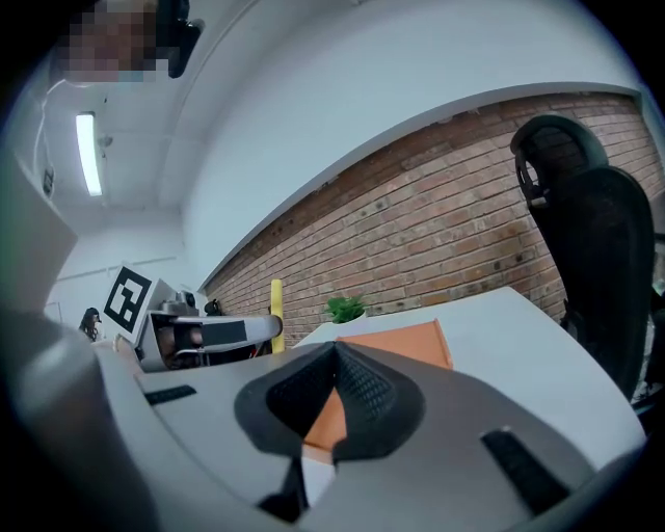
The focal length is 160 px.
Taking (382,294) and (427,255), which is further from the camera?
(382,294)

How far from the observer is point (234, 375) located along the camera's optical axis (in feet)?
0.168

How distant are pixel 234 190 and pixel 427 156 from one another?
53.28 inches

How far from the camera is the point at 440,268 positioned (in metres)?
0.605

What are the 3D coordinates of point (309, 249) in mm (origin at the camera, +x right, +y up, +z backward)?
(-153, 95, -959)

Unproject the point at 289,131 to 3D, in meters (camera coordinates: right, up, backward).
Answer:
(-0.259, 0.780, -0.735)

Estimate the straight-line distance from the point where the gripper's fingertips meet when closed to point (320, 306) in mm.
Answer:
904

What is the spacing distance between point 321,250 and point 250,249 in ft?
2.562

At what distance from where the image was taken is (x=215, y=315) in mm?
1898

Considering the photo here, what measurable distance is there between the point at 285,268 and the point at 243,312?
98.6 centimetres

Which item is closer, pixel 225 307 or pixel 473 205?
pixel 473 205

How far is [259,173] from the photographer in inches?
35.67

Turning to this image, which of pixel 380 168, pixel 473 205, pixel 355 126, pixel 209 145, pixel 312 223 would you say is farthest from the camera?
pixel 209 145

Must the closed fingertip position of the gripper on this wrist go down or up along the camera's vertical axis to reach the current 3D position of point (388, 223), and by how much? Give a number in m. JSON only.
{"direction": "up", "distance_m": 0.244}

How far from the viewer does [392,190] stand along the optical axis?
65.8 cm

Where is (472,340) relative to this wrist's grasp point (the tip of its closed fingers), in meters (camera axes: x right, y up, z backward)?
(0.328, -0.121, -0.167)

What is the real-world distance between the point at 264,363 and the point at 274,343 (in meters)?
0.097

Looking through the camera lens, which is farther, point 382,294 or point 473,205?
point 382,294

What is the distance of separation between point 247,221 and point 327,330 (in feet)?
3.028

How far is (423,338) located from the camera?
0.263 meters

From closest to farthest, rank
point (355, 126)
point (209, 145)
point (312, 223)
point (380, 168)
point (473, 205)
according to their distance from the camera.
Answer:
point (473, 205), point (355, 126), point (380, 168), point (312, 223), point (209, 145)

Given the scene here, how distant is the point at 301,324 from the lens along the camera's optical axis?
1.108 meters

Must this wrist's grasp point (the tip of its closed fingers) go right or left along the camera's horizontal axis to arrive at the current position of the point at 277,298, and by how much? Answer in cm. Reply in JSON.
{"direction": "left", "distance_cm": 5.5}

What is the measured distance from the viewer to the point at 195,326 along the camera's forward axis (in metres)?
0.108

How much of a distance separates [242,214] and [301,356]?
1263 millimetres

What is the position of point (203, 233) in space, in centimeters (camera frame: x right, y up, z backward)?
(-164.0, 40.1, -161.9)

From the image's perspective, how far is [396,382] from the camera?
56 mm
